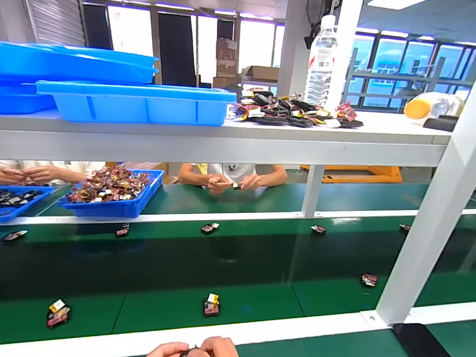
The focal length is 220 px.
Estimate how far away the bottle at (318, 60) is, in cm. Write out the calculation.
Endpoints: (329, 14), (314, 104)
Physical size ≈ 24.0 cm
Apparent size = sqrt((329 - 314)^2 + (104 - 14)^2) = 91 px
Distance = focal length * physical size / apparent size = 220 * 24.0 / 91 = 58.0 cm
